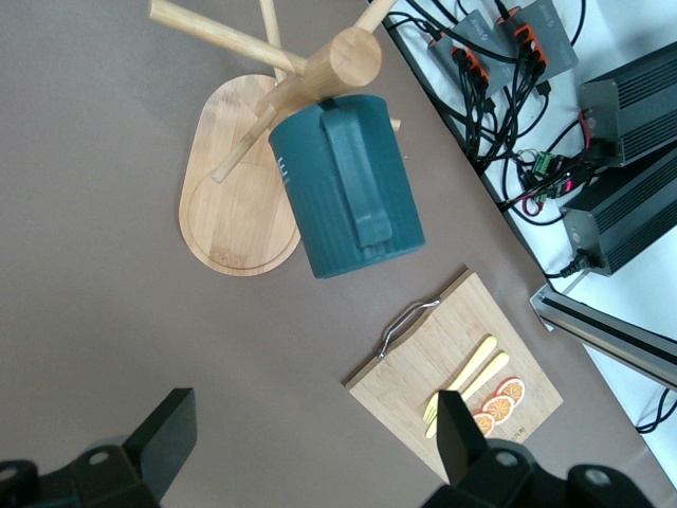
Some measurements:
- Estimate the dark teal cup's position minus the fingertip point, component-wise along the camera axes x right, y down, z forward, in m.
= (0.008, -0.117, 0.049)
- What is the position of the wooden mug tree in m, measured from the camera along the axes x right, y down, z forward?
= (-0.116, -0.043, 0.453)
